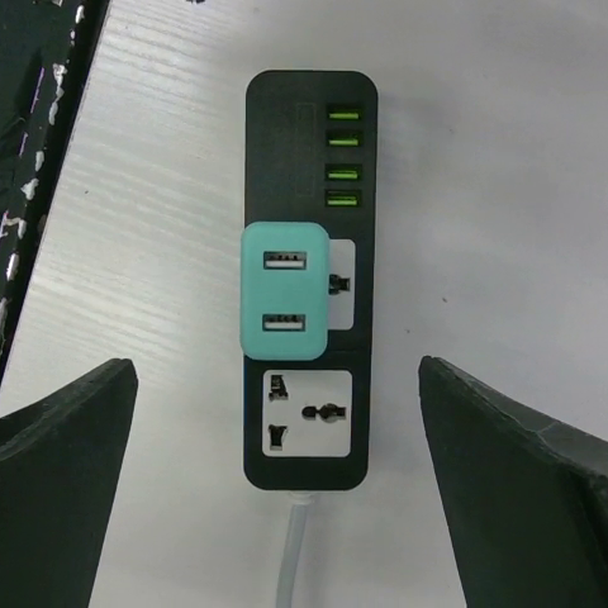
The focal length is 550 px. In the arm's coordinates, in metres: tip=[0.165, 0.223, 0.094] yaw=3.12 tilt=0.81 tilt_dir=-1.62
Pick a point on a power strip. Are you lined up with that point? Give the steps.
Power strip: at (310, 108)
Where the gripper would land if lowered vertically: (273, 361)
Gap right in the image: about 0.014 m
Gap up in the image: about 0.084 m
Image right, in the arm's axes = (cos(yaw), sin(yaw)) = (cos(3.12), sin(3.12)) = (-1.000, 0.022)
Image up, in the arm's axes = (-sin(yaw), cos(yaw)) = (-0.022, -1.000)
Move = gap right * image right + gap up * image up = 0.014 * (-1.000, 0.022) + 0.084 * (-0.022, -1.000) = (-0.016, -0.084) m
New position = tip + move = (0.165, 0.223) + (-0.016, -0.084) = (0.149, 0.139) m
Length of the move = sqrt((-0.016)^2 + (-0.084)^2) = 0.086 m
Lined up (within 0.02 m)? 0.086 >= 0.02, so no
